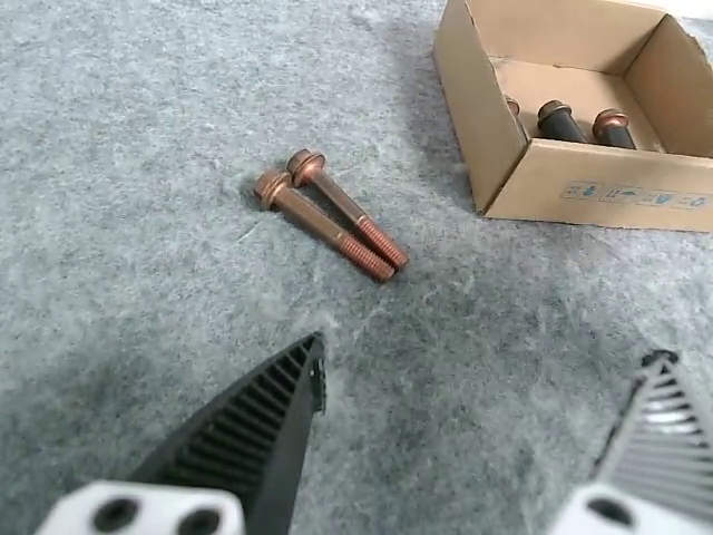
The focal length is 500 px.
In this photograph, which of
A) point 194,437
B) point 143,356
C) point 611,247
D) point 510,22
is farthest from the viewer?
point 510,22

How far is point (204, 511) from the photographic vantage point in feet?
0.237

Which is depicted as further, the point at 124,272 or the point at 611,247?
the point at 611,247

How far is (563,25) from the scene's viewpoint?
1.120 ft

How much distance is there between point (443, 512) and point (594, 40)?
1.084 feet

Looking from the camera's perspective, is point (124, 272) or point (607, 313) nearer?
point (124, 272)

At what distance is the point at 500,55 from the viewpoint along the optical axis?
1.172 ft

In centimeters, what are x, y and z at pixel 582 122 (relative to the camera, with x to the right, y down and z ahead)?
(14.9, -9.6, 33.5)

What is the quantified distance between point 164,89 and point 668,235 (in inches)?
11.59

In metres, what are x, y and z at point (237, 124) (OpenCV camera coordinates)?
(-0.064, -0.077, 0.271)

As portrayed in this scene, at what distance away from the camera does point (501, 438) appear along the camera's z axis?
197mm

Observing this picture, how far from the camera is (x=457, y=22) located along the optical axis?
31.0cm

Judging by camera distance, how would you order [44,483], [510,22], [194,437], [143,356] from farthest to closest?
[510,22], [143,356], [44,483], [194,437]

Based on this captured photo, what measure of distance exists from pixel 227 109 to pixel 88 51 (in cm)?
8.7

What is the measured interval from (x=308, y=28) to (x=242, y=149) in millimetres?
129

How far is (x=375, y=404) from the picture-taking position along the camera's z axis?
0.195 meters

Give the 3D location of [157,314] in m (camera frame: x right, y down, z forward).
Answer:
(-0.079, 0.019, 0.198)

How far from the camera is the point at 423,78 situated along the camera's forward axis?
1.088 feet

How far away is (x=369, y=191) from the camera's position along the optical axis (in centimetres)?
26.2

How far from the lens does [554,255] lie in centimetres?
26.1

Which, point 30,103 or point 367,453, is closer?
point 367,453

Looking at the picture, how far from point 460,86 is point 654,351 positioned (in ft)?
0.584

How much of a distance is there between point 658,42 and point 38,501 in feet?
1.411
